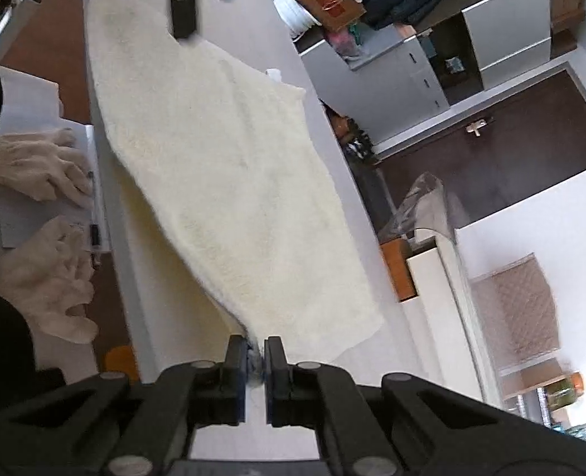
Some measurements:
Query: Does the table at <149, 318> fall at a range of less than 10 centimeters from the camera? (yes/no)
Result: No
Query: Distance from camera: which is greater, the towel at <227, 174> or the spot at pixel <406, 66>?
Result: The spot at pixel <406, 66>
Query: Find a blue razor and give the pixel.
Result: Blue razor not visible
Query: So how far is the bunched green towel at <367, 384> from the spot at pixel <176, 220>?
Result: Not in frame
